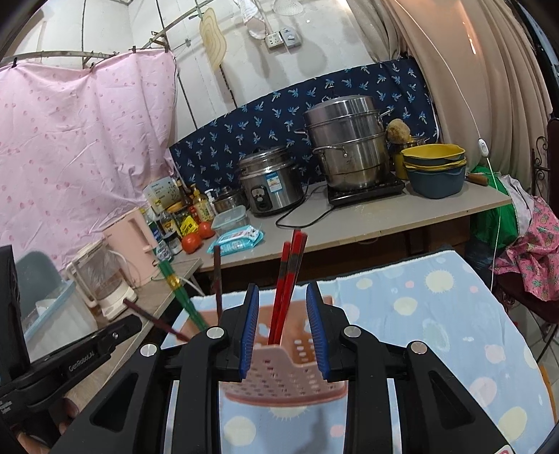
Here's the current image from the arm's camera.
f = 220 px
Input: For this image, determine the depth of pixel (178,363).
Output: 0.062 metres
Input: How far is the green chopstick located at (179,292) away from the pink perforated utensil basket located at (283,371)?
Output: 0.157 metres
Input: How far away from the viewer does the pink perforated utensil basket located at (283,371) sit?
Output: 0.200 metres
